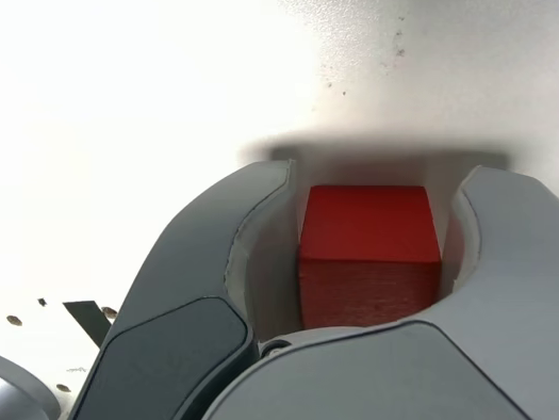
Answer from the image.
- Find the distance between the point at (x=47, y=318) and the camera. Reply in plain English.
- The point at (x=47, y=318) is at a depth of 230 millimetres.
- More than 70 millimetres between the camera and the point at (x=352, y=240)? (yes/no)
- Yes
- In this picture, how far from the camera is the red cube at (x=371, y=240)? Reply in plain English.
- The distance between the lens and the red cube at (x=371, y=240) is 119 millimetres.
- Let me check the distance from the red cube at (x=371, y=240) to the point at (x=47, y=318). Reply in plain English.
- The distance separating the red cube at (x=371, y=240) and the point at (x=47, y=318) is roughly 196 millimetres.
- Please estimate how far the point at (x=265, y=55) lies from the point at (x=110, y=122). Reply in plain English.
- The 3D distance between the point at (x=265, y=55) and the point at (x=110, y=122) comes to 63 millimetres.
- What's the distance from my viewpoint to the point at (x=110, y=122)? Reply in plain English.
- Looking through the camera, the point at (x=110, y=122) is about 149 millimetres away.
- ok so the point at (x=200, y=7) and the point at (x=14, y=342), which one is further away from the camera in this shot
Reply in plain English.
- In this photo, of the point at (x=200, y=7) and the point at (x=14, y=342), the more distant one is the point at (x=14, y=342).
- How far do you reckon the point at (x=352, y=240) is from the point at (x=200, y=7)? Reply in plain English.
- Going straight from the point at (x=352, y=240) to the point at (x=200, y=7) covers 81 millimetres.
